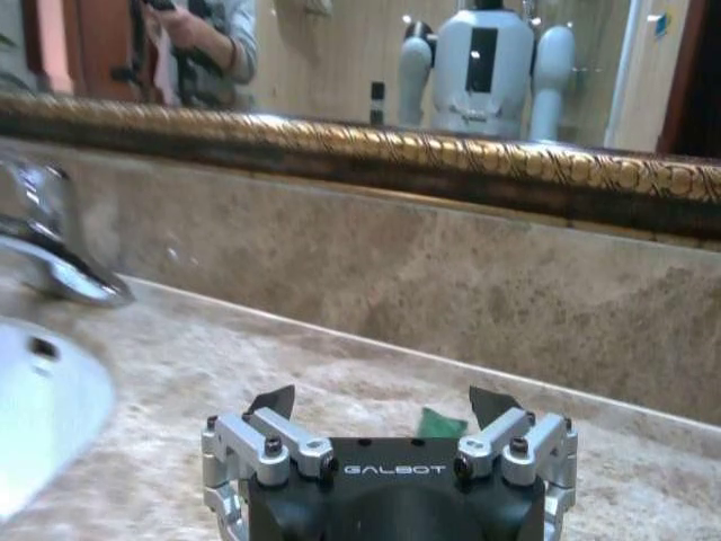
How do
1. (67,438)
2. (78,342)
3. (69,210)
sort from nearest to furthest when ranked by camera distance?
(67,438) → (78,342) → (69,210)

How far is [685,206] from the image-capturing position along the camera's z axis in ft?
1.038

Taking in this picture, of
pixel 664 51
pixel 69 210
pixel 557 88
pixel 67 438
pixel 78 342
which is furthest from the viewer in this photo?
pixel 664 51

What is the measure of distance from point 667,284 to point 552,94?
0.753m

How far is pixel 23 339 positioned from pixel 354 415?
32.1cm

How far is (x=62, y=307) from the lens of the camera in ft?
1.353

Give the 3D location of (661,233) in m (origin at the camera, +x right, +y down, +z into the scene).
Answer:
(0.272, -0.029, 0.331)

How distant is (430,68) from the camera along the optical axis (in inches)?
42.43

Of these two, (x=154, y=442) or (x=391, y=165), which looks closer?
(x=154, y=442)

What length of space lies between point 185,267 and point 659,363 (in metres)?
0.532

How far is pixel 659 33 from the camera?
1.400 metres

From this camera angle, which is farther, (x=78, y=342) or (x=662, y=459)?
(x=78, y=342)

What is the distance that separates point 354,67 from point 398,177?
81.78 inches

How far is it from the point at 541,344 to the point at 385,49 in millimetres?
2110

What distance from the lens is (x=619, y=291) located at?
1.135ft

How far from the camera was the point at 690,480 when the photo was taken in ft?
0.910

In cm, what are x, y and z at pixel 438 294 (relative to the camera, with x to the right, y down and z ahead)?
(8.1, 1.4, 39.3)

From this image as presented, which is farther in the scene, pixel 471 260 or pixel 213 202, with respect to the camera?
pixel 213 202

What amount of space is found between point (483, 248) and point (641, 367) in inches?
6.74

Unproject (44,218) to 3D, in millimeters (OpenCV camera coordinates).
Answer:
(-357, -49, 410)

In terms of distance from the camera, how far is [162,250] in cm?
47.9

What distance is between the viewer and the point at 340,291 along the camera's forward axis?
1.384 ft

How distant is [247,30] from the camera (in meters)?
1.151
